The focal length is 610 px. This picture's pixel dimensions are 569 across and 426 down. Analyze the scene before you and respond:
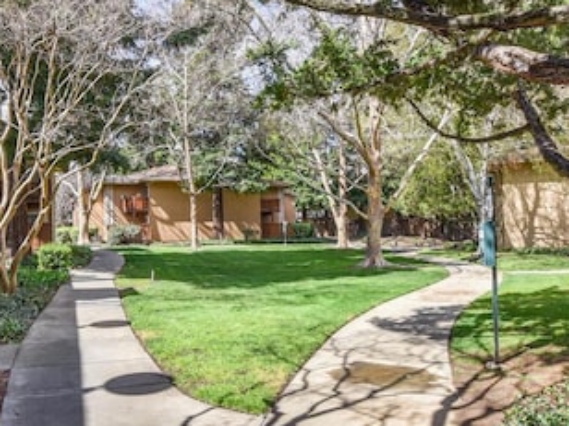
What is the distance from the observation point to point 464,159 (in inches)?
833

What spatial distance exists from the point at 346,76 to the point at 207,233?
100 feet

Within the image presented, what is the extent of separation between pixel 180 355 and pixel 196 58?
64.8 feet

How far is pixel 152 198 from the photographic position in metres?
36.1

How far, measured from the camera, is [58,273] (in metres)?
15.1

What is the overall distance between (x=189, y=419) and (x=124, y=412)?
2.02ft

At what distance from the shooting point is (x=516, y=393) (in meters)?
5.71

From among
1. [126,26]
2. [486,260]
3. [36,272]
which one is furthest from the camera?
[36,272]

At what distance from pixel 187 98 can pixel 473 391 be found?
74.3 ft

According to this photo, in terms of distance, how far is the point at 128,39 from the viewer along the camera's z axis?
13.3m

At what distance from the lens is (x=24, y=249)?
1128 centimetres

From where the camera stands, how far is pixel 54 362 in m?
7.06

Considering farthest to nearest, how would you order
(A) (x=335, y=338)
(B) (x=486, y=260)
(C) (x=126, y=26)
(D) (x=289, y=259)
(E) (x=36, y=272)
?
(D) (x=289, y=259) > (E) (x=36, y=272) > (C) (x=126, y=26) > (A) (x=335, y=338) > (B) (x=486, y=260)

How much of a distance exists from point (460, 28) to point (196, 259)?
724 inches

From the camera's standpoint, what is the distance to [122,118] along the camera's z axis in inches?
693

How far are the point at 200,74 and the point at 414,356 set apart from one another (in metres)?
20.9

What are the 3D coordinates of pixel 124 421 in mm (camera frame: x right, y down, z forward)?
(-1328, 1720, 5036)

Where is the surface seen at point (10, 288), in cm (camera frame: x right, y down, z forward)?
(-520, 143, 1131)

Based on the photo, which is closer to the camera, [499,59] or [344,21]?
[499,59]

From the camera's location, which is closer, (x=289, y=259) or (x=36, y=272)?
(x=36, y=272)

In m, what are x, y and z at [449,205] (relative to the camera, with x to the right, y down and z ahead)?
(6.53, -0.32, 24.62)

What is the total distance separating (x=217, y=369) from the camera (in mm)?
6500
